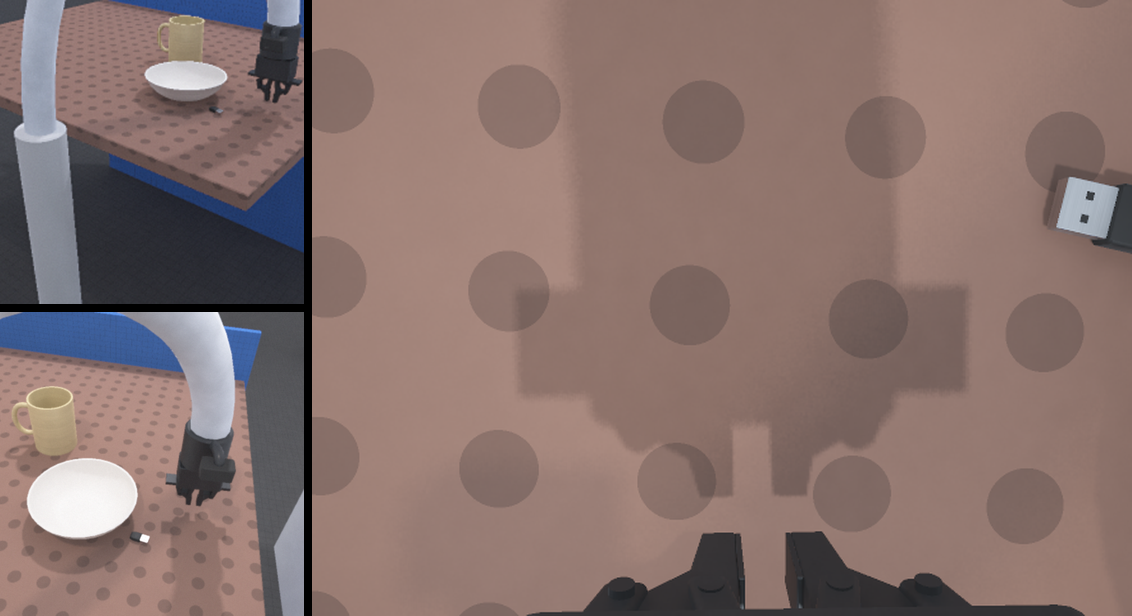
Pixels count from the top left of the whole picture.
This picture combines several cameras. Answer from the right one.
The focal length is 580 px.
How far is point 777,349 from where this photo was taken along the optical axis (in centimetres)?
14.1

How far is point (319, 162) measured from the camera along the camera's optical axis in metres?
0.14

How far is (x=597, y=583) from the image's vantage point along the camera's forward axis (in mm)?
144

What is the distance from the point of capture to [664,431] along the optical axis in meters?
0.14

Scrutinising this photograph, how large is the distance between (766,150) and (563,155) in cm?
4.7

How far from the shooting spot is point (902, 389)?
0.14 metres

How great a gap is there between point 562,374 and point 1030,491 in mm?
118

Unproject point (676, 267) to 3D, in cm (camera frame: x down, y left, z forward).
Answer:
(-1.0, 1.1, 13.9)

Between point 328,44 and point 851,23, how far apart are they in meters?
0.12

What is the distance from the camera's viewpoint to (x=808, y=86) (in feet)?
0.45

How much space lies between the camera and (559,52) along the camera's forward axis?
13.5cm

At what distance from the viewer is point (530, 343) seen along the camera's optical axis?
5.50 inches

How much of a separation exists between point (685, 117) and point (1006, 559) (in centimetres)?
13.3

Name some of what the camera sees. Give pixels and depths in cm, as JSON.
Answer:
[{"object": "USB stick", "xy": [1094, 212], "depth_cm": 13.4}]

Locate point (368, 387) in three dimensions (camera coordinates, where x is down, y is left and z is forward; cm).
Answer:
(1.9, 8.5, 14.0)
